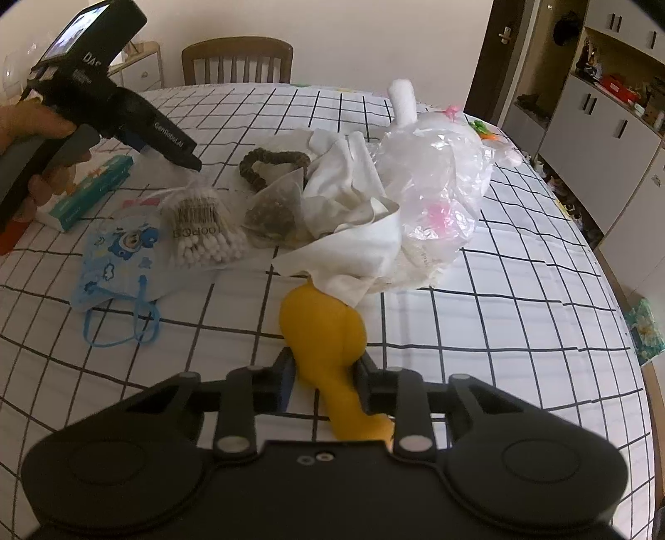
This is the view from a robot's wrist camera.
Which is closest to the camera between the surface at (286,501) and the yellow soft toy at (322,328)?
[A] the yellow soft toy at (322,328)
[B] the surface at (286,501)
[B]
What's the z-distance of the teal carton at (92,191) from the camera?
[A] 11.4 centimeters
[B] 23.5 centimeters
[C] 16.4 centimeters
[D] 8.0 centimeters
[B]
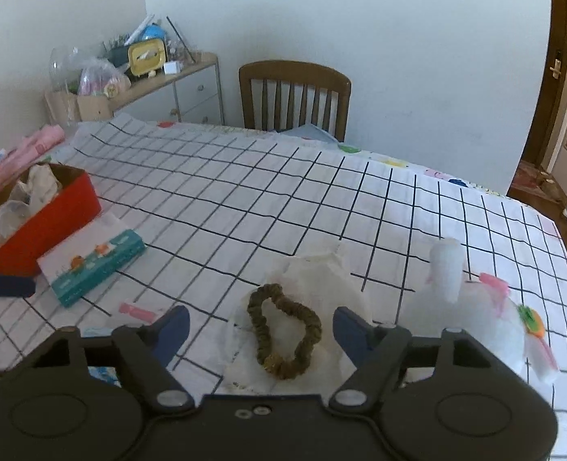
Which is closest to the camera between the brown scrunchie at (283,331) and the red box at (42,224)?
[A] the brown scrunchie
[B] the red box
[A]
What's the z-distance of the white plush at (480,321) from the camera?
[A] 7.6 centimeters
[B] 14.9 centimeters
[B]
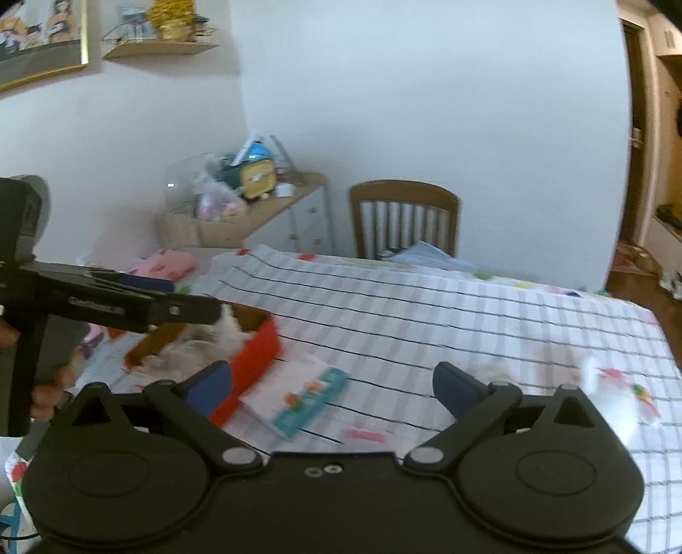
Which is closest to the camera between the tin at (256,358) and the surface at (139,401)?
[A] the surface at (139,401)
[B] the tin at (256,358)
[A]
What's the z-distance of the surface at (162,405) from the camera?
[A] 1.5 centimeters
[B] 0.7 centimeters
[C] 7.2 centimeters
[D] 3.3 centimeters
[C]
